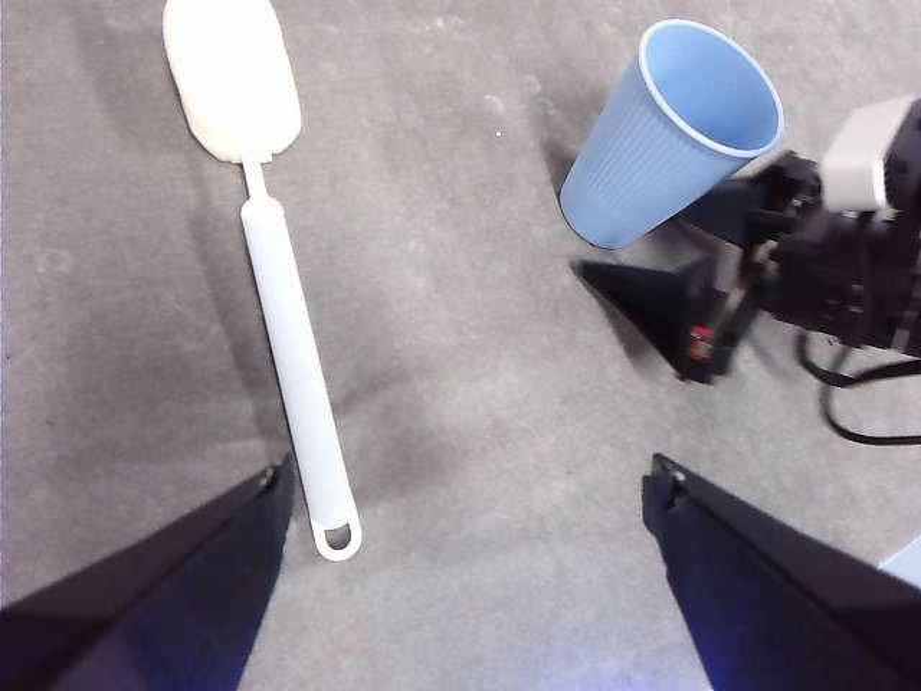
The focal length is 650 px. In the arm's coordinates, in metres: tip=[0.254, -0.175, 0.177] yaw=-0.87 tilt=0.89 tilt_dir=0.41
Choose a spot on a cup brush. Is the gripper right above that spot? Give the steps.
Cup brush: pixel (287, 362)
Going straight down, the gripper lands at: (338, 589)
Gap right in the image ≈ -0.035 m
Gap up in the image ≈ 0.091 m
Image right, in the arm's axes = (cos(yaw), sin(yaw)) = (cos(-0.87), sin(-0.87)) = (0.645, -0.764)
Image up, in the arm's axes = (-sin(yaw), cos(yaw)) = (0.764, 0.645)
Move = gap right · image right + gap up · image up = -0.035 · (0.645, -0.764) + 0.091 · (0.764, 0.645) = (0.047, 0.085) m
New position = tip + move = (0.254, -0.175) + (0.047, 0.085) = (0.301, -0.090) m
Length of the move = √(0.047² + 0.085²) = 0.097 m
Lined up (within 0.02 m)? 0.097 ≥ 0.02, so no
